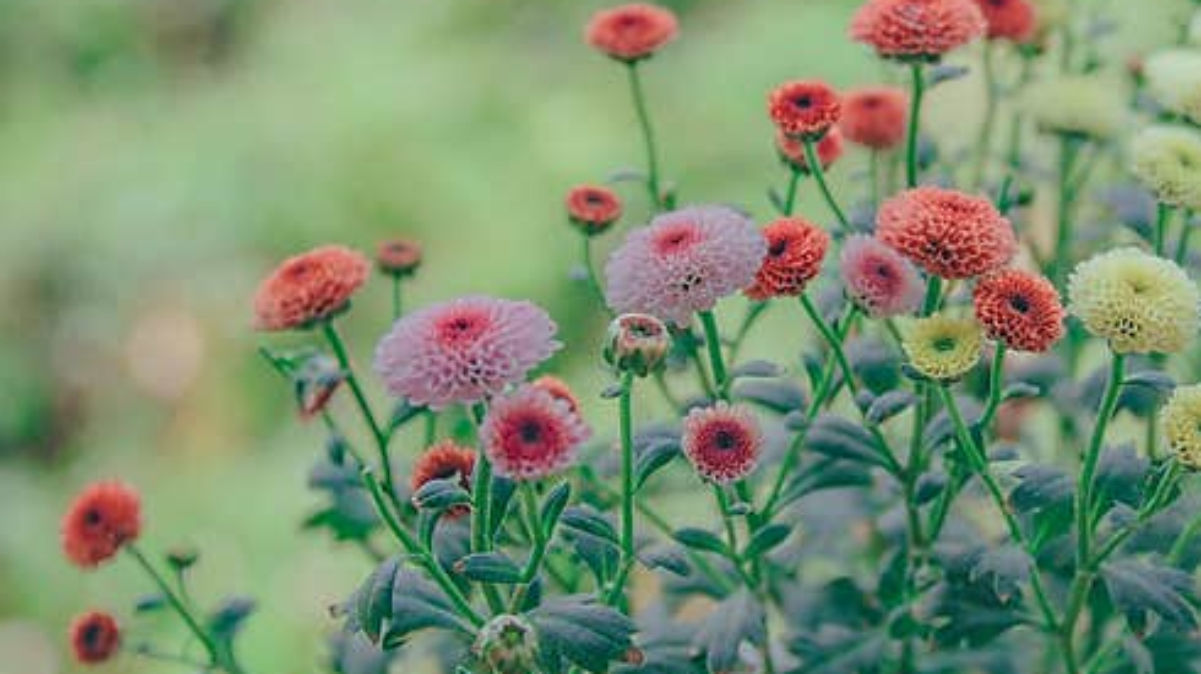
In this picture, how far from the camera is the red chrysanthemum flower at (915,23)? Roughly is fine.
23 inches.
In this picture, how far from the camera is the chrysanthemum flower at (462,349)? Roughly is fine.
21 inches.
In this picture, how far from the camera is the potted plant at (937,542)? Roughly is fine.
24 inches.
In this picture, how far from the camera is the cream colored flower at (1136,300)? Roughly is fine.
22 inches.
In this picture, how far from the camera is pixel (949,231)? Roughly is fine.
22 inches.
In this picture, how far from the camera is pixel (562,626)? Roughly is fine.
21 inches.
